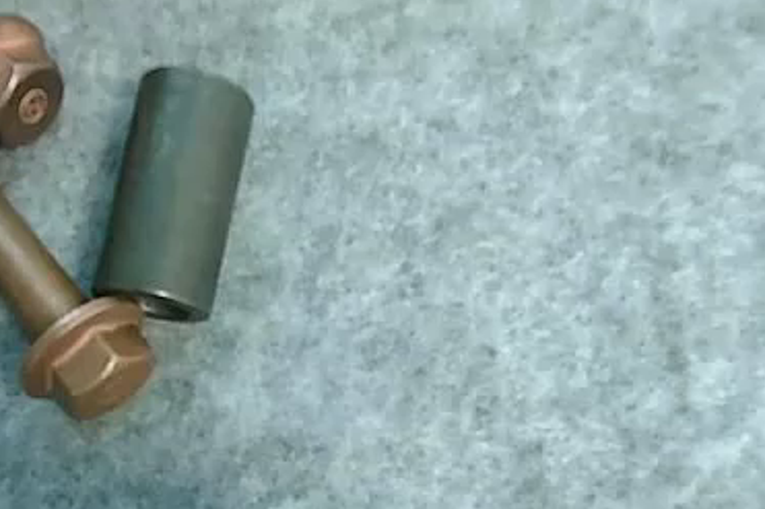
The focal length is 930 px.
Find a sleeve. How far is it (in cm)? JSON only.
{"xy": [176, 190], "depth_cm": 13.2}
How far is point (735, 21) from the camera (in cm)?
14.6
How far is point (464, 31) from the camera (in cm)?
14.7
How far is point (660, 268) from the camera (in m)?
0.140
